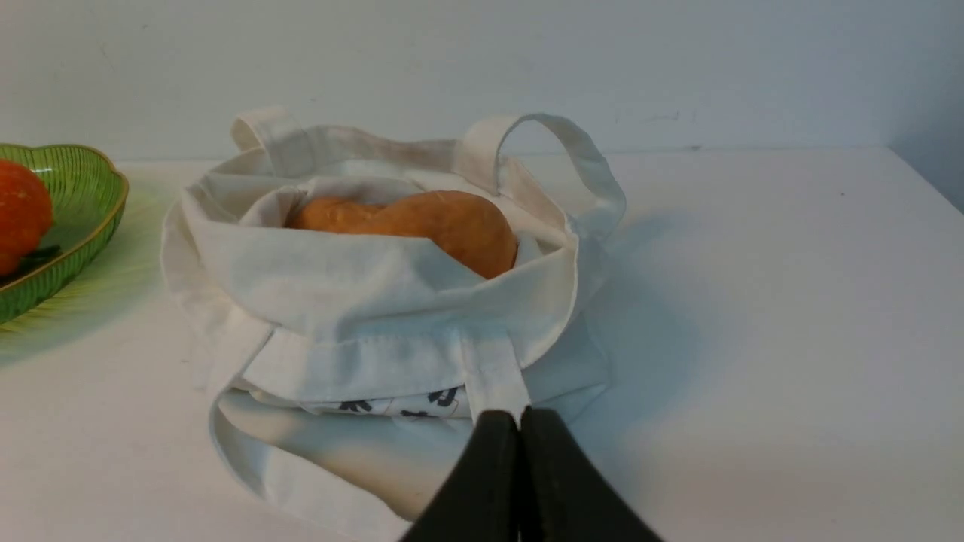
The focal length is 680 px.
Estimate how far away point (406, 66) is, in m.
0.573
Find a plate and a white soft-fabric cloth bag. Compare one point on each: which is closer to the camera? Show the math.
Plate: pixel (85, 183), depth ≈ 51.5 cm
White soft-fabric cloth bag: pixel (349, 324), depth ≈ 28.5 cm
Comparison: 28.5 < 51.5
Closer: white soft-fabric cloth bag
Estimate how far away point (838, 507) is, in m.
0.092
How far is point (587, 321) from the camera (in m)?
0.419
